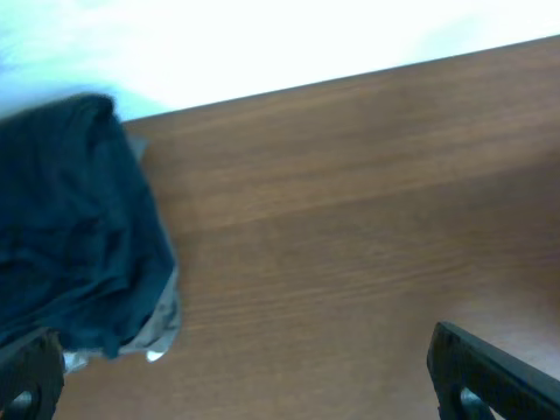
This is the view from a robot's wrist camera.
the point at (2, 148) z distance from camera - 0.334 metres
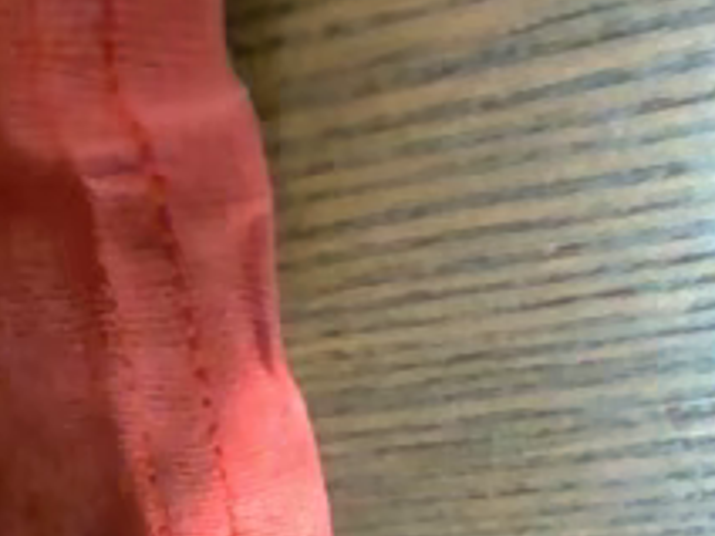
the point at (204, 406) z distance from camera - 0.086 metres
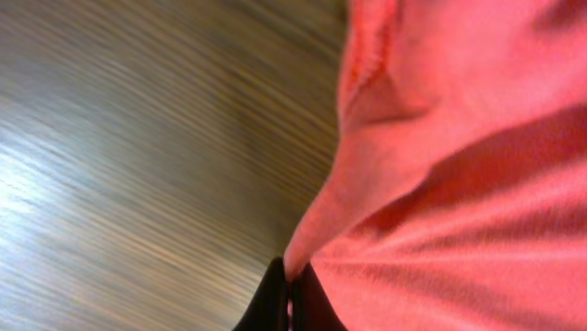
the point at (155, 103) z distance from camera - 0.088 metres
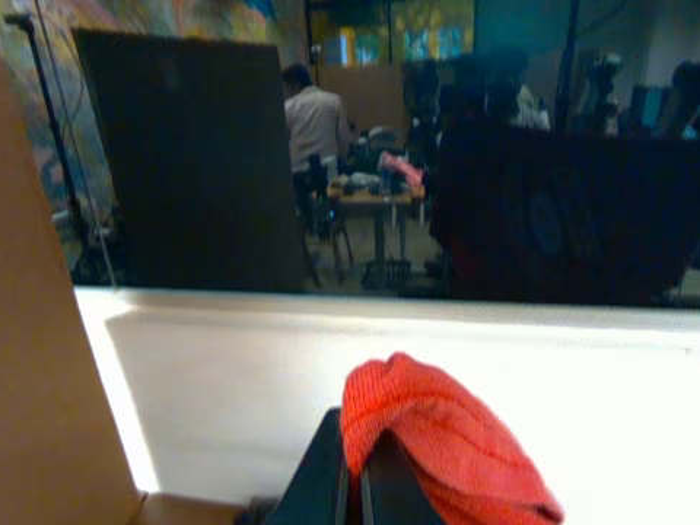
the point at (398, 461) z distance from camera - 0.069 metres
